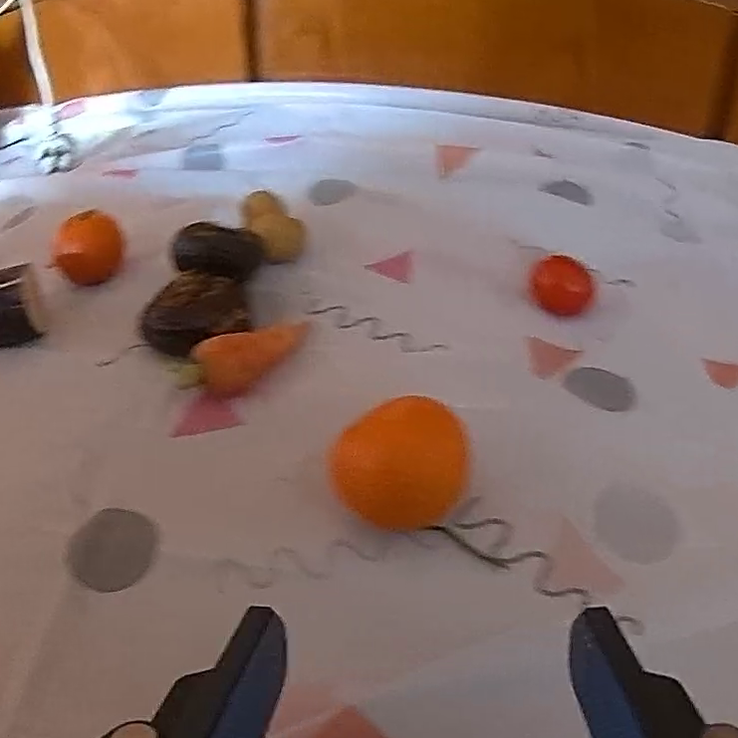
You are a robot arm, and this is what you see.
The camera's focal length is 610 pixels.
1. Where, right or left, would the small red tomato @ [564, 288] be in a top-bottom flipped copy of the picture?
Right
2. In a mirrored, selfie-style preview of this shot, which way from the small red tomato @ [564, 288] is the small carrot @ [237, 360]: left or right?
Right
